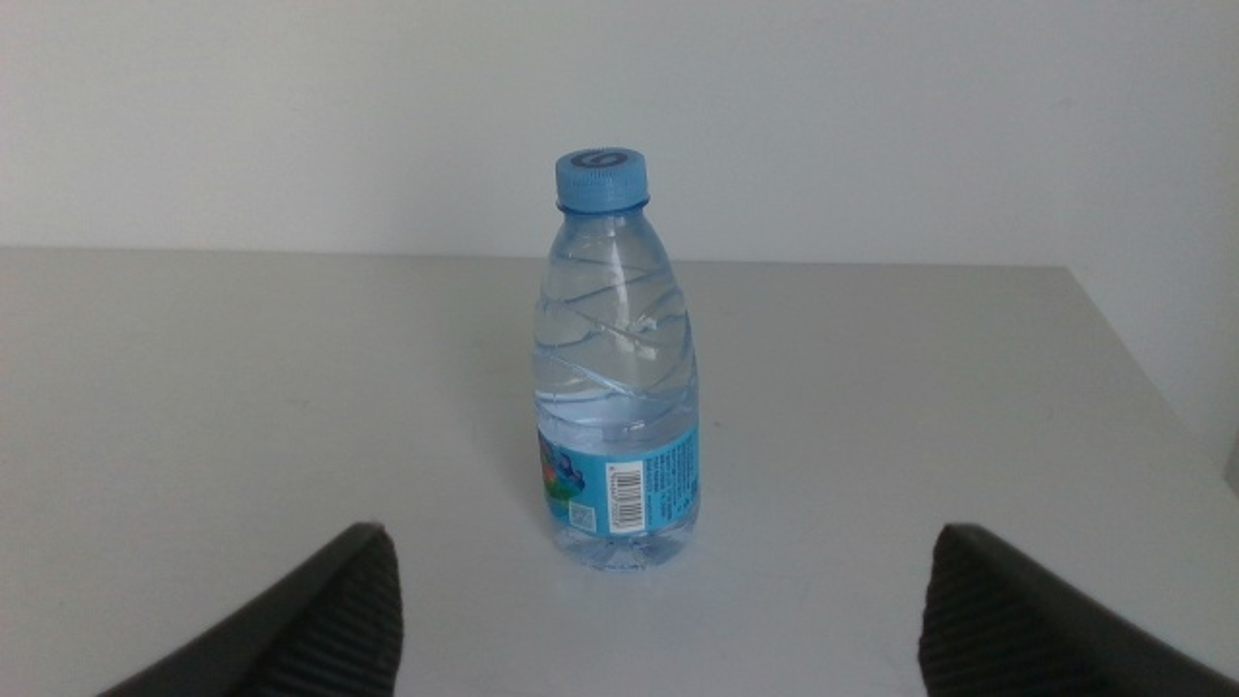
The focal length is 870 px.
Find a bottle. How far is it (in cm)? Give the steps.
Location: (616, 368)
Edge pixels: (605, 148), (624, 567)
Apparent span = √((624 - 605)² + (567 - 148)²) = 419 px
Real span ≈ 16.5 cm
Depth = focal length × real span / apparent span = 870 × 16.5 / 419 = 34.3 cm
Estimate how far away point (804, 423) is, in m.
0.456
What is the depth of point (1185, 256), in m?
0.606
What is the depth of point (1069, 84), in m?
0.559
